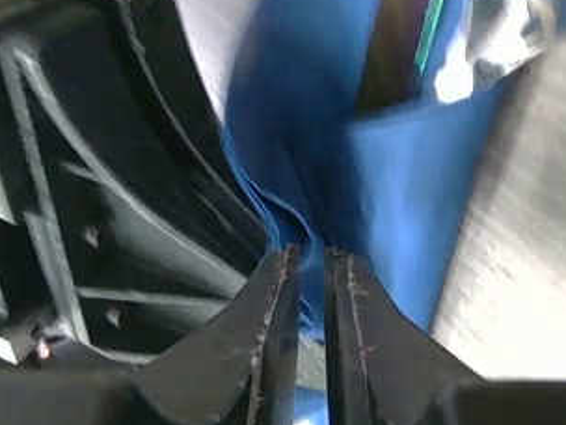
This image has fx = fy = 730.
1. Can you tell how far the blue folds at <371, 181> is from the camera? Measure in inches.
7.3 inches
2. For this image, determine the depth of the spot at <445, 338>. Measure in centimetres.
19.6 centimetres
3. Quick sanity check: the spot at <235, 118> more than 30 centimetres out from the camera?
no
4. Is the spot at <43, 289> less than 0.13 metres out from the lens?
no
